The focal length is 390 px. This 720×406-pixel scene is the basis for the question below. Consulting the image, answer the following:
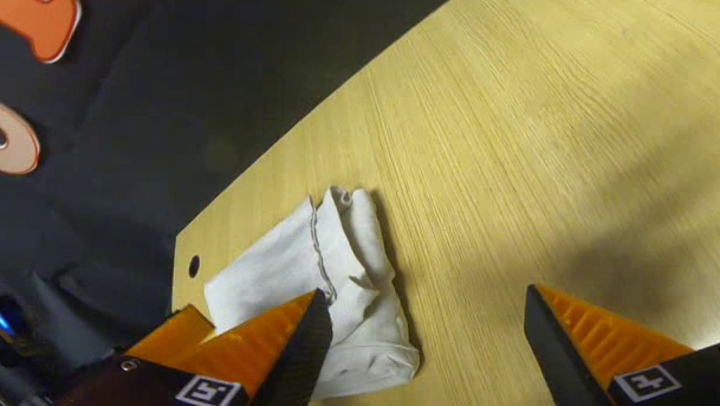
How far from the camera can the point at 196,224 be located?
0.819 metres

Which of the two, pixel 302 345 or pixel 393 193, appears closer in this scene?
pixel 302 345

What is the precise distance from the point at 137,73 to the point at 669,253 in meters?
0.641

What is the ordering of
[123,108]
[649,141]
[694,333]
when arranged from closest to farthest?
[694,333] → [649,141] → [123,108]

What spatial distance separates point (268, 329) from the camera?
0.127 meters

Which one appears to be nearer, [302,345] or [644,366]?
[644,366]

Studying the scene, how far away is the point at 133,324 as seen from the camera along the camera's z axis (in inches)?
35.44

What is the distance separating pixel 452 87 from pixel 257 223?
0.407m

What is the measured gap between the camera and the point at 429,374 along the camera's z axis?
330 millimetres

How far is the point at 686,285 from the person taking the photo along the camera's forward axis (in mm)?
188

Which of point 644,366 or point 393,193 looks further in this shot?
point 393,193

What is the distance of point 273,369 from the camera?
0.334ft

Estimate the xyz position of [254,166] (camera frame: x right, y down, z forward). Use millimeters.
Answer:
(-200, -72, 695)

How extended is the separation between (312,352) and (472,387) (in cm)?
23.8

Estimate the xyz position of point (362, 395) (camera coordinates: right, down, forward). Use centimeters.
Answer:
(-0.6, 24.5, 37.2)

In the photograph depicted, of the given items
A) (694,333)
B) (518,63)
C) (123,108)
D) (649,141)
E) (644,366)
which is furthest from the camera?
(123,108)

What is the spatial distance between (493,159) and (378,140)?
0.174 meters

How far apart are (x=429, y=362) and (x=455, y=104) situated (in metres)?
0.308

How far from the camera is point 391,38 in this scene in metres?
0.513

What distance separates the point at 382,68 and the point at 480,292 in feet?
1.255

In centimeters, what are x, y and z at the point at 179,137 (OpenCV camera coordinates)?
(-31.4, -11.1, 59.2)

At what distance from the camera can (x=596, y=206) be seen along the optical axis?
256mm

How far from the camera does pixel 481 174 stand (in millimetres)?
342
